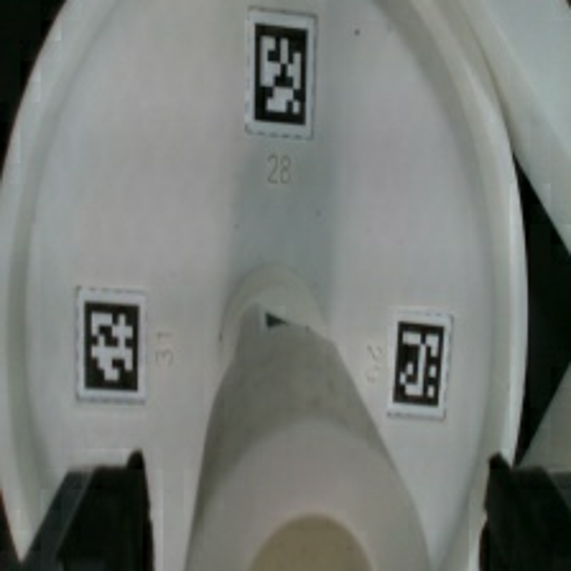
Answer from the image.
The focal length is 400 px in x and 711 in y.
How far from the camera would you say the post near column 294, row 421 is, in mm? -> 65 mm
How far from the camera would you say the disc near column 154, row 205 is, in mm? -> 155 mm
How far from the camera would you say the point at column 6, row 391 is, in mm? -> 148 mm
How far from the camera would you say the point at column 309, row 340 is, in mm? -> 93 mm
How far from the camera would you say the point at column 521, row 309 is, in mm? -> 163 mm
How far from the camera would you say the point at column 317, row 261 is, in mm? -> 163 mm
